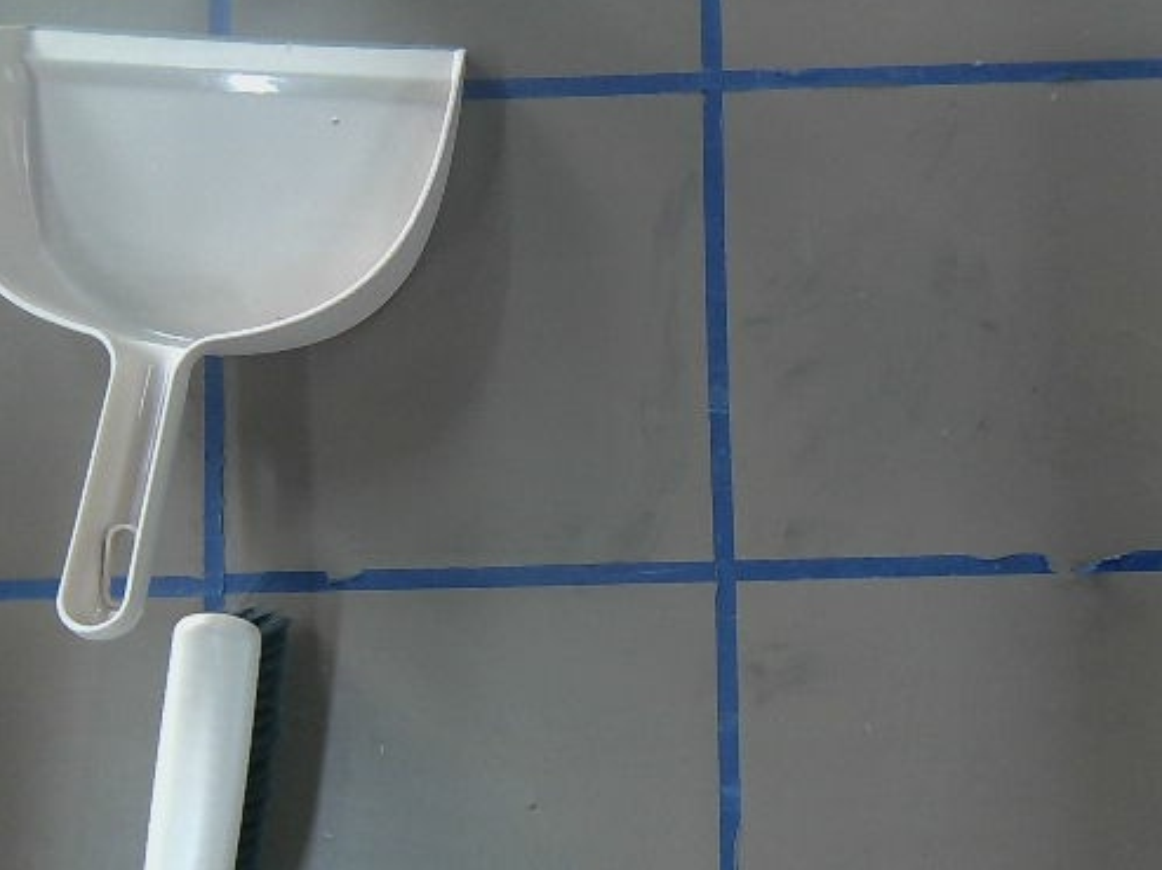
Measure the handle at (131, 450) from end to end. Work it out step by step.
Real span ≈ 12.7 cm
Edge pixels: (92, 638), (154, 346)
Apparent span = √((154 − 92)² + (638 − 346)²) = 299 px
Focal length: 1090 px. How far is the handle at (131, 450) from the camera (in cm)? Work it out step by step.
Distance = focal length × real span / apparent span = 1090 × 12.7 / 299 = 46.3 cm
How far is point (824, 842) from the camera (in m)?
0.509
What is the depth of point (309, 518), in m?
0.521
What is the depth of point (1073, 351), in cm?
51.9
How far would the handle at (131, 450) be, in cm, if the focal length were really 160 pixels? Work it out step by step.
Distance = focal length × real span / apparent span = 160 × 12.7 / 299 = 6.8 cm
